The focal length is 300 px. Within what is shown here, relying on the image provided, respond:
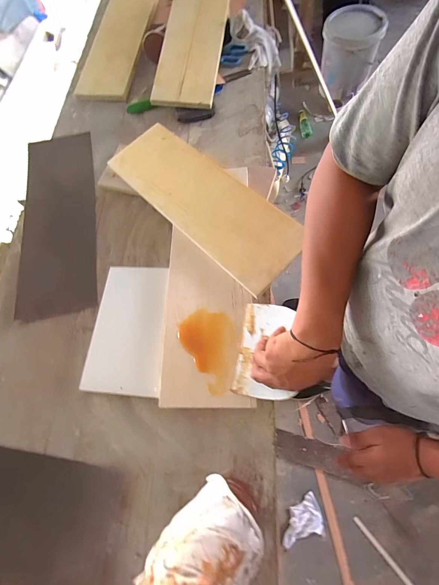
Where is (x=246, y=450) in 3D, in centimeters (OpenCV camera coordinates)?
(4.4, 24.9, 50.2)

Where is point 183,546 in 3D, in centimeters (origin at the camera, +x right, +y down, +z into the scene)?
(-2.9, 20.0, 25.9)

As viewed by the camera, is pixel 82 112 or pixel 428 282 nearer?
pixel 428 282

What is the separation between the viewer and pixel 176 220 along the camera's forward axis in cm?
60.8

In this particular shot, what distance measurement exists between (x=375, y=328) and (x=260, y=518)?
33.5 centimetres

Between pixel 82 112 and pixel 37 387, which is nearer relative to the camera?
pixel 37 387

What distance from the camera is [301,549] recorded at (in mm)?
1090

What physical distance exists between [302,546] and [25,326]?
44.74 inches

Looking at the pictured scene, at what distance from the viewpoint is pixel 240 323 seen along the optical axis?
0.529 meters

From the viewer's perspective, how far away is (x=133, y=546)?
489 millimetres

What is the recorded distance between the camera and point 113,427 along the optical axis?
1.810ft

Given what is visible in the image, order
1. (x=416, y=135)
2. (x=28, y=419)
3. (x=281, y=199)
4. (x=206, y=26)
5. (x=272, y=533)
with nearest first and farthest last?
1. (x=416, y=135)
2. (x=272, y=533)
3. (x=28, y=419)
4. (x=206, y=26)
5. (x=281, y=199)

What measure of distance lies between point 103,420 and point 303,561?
0.978 metres

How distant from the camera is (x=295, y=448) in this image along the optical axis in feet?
3.879

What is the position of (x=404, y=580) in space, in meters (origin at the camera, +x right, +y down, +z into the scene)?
(0.591, 0.909, 1.031)

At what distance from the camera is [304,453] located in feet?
3.851

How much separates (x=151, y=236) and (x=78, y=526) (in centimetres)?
52.1

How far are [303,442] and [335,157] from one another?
113.9 centimetres

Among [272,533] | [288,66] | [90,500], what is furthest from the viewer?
[288,66]

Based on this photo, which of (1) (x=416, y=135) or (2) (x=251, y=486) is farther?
(2) (x=251, y=486)

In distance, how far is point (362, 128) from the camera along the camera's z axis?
276mm

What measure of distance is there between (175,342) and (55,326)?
0.264m

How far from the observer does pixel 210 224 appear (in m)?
0.589
